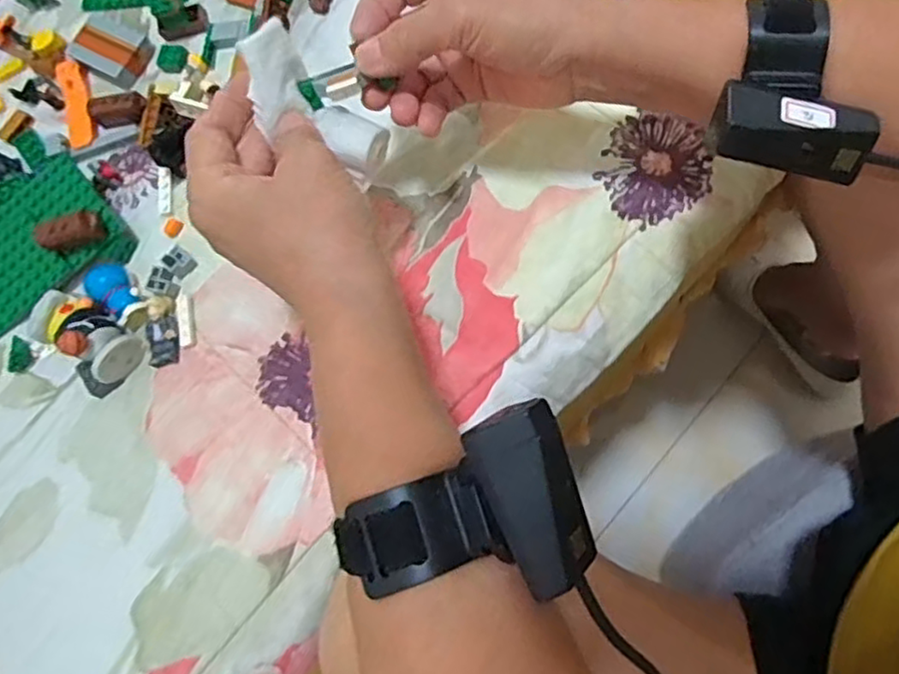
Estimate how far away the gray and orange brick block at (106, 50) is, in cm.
46.9
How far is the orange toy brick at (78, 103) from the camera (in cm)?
46.2
